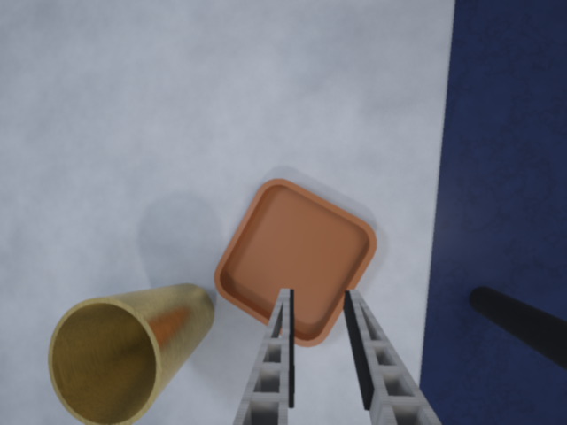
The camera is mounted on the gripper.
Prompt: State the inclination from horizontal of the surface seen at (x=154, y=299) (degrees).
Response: approximately 83°

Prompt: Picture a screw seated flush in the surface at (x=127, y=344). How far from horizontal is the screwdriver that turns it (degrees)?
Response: approximately 7°

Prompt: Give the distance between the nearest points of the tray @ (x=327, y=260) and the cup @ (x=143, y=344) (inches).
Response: approximately 0.6 inches

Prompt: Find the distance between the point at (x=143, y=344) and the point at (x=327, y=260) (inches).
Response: approximately 6.2 inches

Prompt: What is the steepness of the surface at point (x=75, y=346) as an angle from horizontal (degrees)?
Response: approximately 83°

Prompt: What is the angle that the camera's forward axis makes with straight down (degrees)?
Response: approximately 11°

